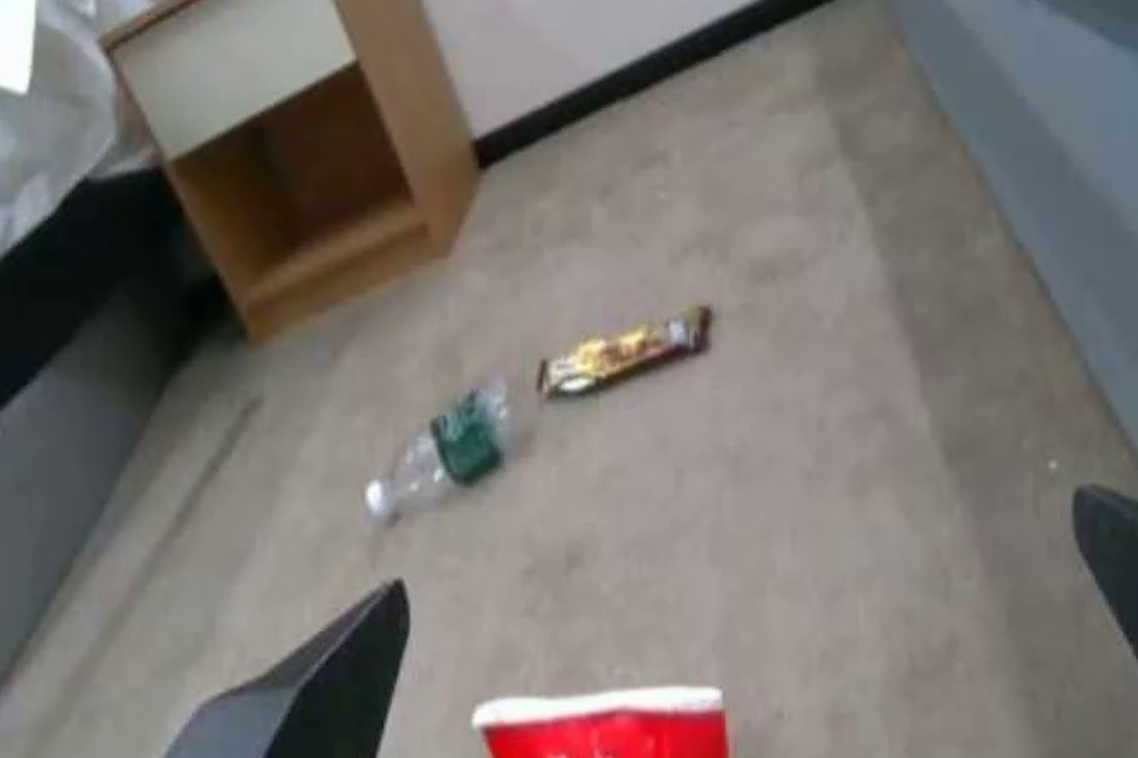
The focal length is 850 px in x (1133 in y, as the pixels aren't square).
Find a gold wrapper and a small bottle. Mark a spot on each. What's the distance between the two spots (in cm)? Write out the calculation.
Gold wrapper: at (601, 360), depth ≈ 94.0 cm
Small bottle: at (481, 428), depth ≈ 87.5 cm
Offset across the image ≈ 13.1 cm
Depth offset = 94.0 - 87.5 = 6.5 cm
Distance = √(offset across the image² + depth offset²) = √(13.1² + 6.5²) = 14.6 cm
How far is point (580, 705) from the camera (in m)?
0.511
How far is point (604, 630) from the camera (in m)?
0.675
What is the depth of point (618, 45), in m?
1.596
